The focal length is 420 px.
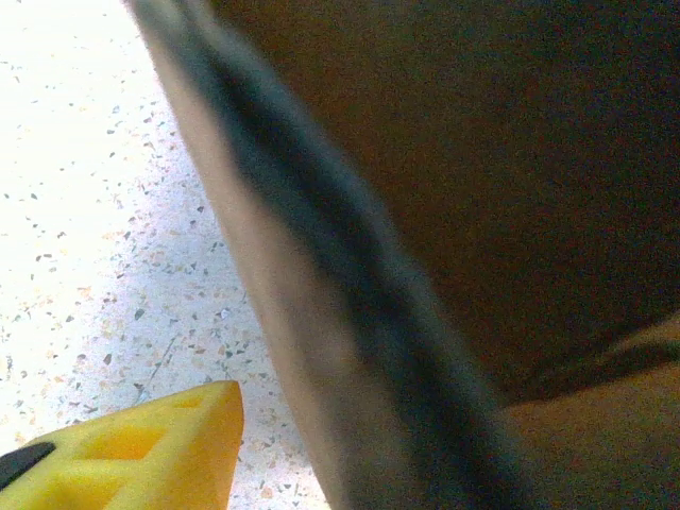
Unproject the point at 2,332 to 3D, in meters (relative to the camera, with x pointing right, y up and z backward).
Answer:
(-0.119, -0.027, -0.145)

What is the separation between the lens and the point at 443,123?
18.1 centimetres

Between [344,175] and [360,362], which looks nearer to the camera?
[360,362]

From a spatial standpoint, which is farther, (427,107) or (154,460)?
(427,107)

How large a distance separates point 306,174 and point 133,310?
0.277ft

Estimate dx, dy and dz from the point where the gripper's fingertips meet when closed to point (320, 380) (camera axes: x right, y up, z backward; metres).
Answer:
(-0.008, -0.010, -0.052)

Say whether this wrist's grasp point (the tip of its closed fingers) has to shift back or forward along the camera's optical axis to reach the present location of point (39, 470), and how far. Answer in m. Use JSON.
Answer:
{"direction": "back", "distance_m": 0.035}

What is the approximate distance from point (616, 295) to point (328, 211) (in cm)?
12.2

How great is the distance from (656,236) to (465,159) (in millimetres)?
89

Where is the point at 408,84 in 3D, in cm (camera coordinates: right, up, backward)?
(3.1, 7.6, -18.4)

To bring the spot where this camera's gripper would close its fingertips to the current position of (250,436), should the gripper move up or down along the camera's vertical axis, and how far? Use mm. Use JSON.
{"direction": "down", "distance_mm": 33}

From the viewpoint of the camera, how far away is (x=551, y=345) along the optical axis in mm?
156

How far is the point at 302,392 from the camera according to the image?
151mm

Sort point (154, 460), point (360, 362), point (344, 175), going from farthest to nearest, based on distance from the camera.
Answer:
point (344, 175), point (360, 362), point (154, 460)

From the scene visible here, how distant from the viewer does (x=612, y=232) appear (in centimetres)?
17.8

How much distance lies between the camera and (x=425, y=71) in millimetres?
186

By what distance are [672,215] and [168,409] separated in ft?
0.692

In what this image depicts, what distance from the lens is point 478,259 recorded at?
0.545 ft

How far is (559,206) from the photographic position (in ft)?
0.586

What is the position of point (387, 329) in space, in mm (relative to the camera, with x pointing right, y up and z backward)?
(17, -27, -147)

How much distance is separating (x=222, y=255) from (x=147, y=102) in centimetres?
8.0

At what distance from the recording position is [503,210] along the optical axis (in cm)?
17.3

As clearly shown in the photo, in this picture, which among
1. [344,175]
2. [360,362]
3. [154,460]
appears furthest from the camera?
[344,175]

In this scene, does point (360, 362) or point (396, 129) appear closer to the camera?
point (360, 362)

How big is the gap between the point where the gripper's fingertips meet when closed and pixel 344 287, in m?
0.063

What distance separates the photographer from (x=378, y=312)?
0.490 ft

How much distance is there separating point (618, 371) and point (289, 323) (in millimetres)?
123
